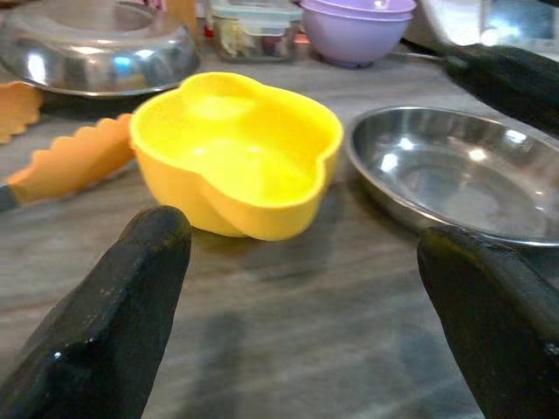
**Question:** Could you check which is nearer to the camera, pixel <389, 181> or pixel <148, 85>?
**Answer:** pixel <389, 181>

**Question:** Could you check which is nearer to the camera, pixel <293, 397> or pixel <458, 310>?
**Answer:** pixel <458, 310>

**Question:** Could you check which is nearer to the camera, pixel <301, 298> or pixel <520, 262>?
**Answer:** pixel <520, 262>

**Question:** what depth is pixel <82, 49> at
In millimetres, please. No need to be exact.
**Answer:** 258 millimetres

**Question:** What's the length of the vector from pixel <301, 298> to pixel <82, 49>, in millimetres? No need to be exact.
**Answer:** 242 millimetres

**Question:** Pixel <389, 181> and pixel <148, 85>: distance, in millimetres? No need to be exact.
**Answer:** 197 millimetres

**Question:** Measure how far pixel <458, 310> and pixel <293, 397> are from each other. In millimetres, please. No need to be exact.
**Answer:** 74 millimetres

